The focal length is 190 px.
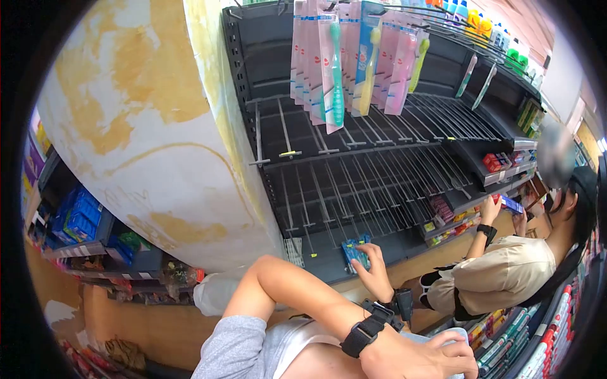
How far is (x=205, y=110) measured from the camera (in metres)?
0.26

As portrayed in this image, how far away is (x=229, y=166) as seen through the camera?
1.252ft

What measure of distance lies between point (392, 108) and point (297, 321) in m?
0.44

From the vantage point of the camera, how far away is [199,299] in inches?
28.91

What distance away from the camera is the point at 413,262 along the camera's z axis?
1.40m

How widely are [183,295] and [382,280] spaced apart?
1.40 metres

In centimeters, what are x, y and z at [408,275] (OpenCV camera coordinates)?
(75.8, 63.1, 138.6)

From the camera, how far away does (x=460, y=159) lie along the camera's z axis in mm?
738

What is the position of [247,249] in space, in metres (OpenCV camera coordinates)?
(-0.289, 0.209, 0.762)

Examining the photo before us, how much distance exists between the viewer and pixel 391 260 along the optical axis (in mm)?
1545

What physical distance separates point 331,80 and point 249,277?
315 millimetres

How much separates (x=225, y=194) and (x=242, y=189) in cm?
4.7

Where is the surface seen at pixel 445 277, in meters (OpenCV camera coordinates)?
(0.541, 0.326, 0.627)

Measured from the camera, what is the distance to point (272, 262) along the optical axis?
0.28 m

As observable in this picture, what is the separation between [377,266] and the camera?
0.39 m

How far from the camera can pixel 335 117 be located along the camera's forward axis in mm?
300
